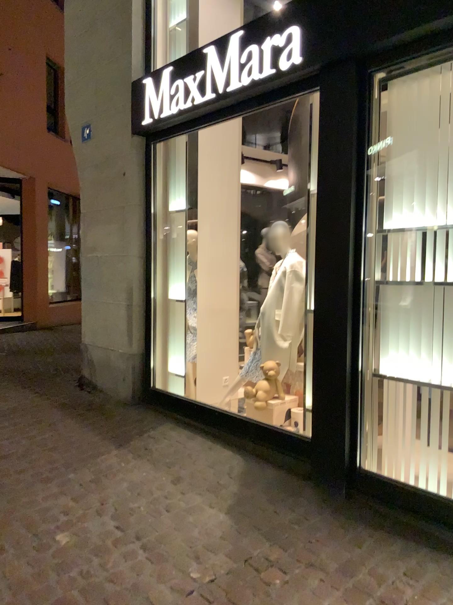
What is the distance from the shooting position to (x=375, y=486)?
2.80 m

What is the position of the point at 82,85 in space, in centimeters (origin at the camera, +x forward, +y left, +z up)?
(450, 128, 189)

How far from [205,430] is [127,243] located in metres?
1.75

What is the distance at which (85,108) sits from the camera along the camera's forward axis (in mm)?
4484

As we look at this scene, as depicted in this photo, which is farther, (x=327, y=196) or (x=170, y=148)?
(x=170, y=148)

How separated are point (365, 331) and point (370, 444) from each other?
0.72m

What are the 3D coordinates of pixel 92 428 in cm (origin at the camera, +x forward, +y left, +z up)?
(387, 103, -102)

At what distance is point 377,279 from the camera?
125 inches

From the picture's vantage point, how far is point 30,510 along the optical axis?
2627 mm

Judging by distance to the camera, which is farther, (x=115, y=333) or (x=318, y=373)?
(x=115, y=333)

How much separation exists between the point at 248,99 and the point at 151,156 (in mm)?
1409

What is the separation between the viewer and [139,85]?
427cm

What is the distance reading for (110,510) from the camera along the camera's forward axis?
266 cm

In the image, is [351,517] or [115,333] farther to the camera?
[115,333]

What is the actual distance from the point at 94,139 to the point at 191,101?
1177 millimetres

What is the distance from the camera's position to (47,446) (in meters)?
3.47

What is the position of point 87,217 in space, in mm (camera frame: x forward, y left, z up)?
(4469, 1231, 697)

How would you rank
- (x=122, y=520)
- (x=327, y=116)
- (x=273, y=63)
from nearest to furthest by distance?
(x=122, y=520), (x=327, y=116), (x=273, y=63)

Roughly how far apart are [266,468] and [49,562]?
4.91 ft

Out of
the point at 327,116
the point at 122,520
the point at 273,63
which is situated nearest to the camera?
the point at 122,520

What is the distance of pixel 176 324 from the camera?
15.8 feet

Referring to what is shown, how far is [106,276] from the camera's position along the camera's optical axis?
443 cm

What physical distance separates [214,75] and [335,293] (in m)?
1.79
